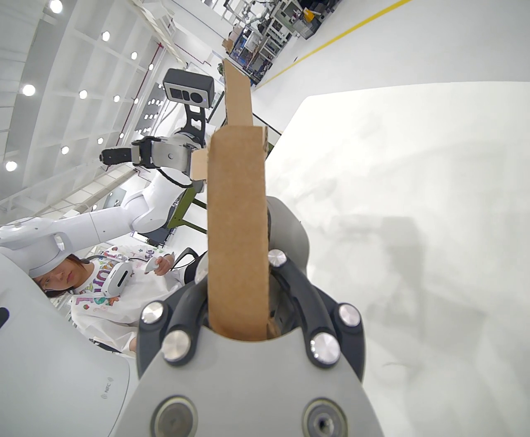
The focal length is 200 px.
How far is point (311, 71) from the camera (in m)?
2.15
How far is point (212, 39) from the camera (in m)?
4.19
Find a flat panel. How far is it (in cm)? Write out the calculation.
Pixel: (236, 231)
Edge pixels: (207, 201), (266, 199)
Size in the image = sqrt((266 - 207)^2 + (201 - 199)^2) = 59 px
Actual size ≈ 2.3 cm
Depth = focal length * actual size / size in the image = 200 * 2.3 / 59 = 7.8 cm
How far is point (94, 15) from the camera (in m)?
3.36
